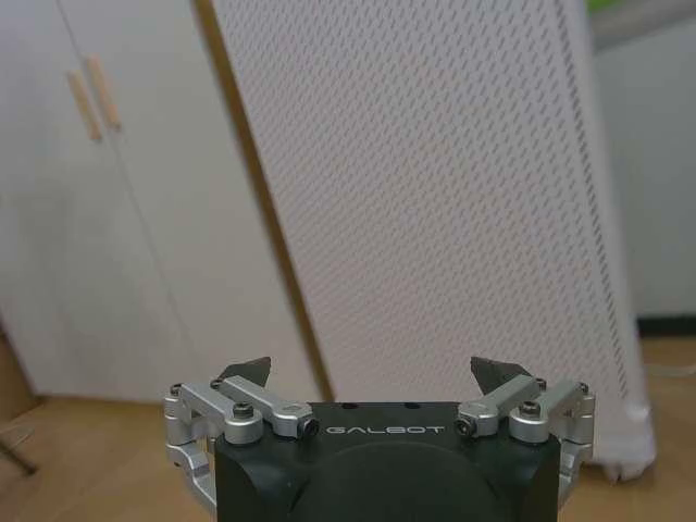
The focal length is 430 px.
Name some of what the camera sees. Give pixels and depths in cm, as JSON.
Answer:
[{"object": "white perforated appliance", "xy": [435, 185], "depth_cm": 61.6}]

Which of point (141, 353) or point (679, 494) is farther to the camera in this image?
point (141, 353)

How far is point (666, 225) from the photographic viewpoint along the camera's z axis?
0.886 m

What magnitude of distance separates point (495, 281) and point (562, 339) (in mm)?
121

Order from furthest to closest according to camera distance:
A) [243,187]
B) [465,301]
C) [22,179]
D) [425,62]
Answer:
[22,179], [243,187], [465,301], [425,62]

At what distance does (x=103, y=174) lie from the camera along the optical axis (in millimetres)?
981

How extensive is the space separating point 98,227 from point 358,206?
28.78 inches

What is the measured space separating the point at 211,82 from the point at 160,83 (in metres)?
0.130

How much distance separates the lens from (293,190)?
2.436 ft

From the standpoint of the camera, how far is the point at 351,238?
0.715m

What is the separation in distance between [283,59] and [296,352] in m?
0.545

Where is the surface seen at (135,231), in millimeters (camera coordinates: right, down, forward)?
(-498, -89, 995)

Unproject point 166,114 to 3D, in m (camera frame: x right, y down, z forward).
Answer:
(-0.356, -0.303, 0.834)

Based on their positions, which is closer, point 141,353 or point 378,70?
point 378,70

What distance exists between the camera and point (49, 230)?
115.1 centimetres

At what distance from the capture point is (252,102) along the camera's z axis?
0.722 m

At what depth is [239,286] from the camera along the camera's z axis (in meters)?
0.890

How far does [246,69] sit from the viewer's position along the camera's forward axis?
0.707m
